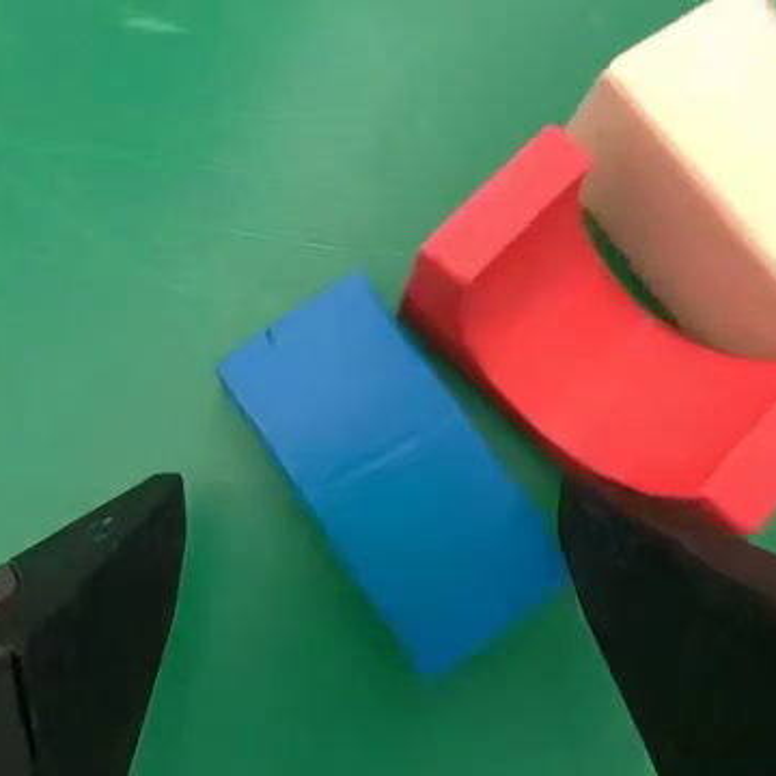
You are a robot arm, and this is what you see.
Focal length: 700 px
Question: If I exchange the positions of the red arch block seen at x=684, y=421 and the small blue block seen at x=432, y=520, which way does the red arch block seen at x=684, y=421 travel in this photo, left or right?
Answer: left

Question: Swiping on a touchscreen showing this image from the small blue block seen at x=432, y=520 straight over to the red arch block seen at x=684, y=421, would the swipe go right or left?
Answer: right

